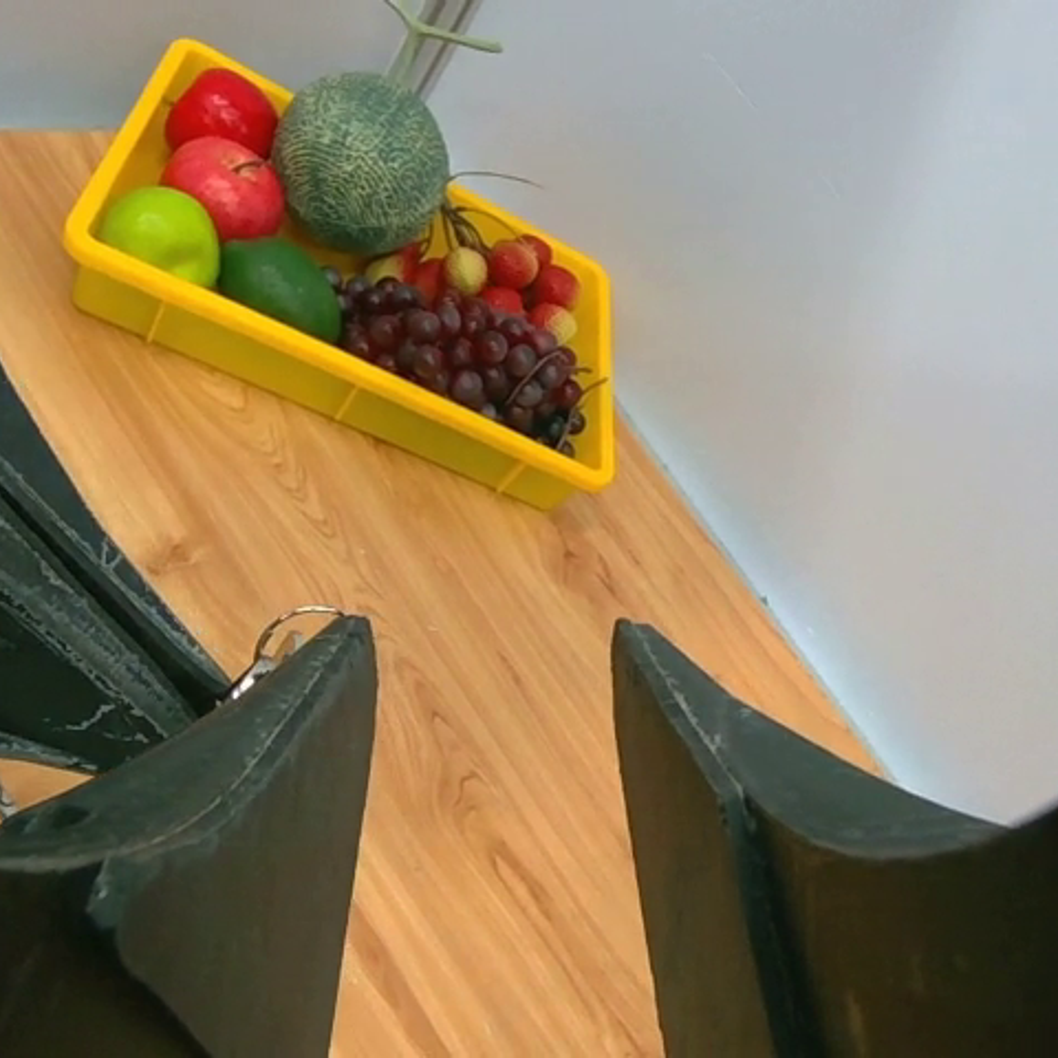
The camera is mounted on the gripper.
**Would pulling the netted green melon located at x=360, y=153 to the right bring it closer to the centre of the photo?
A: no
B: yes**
B

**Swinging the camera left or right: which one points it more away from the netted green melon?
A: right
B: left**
A

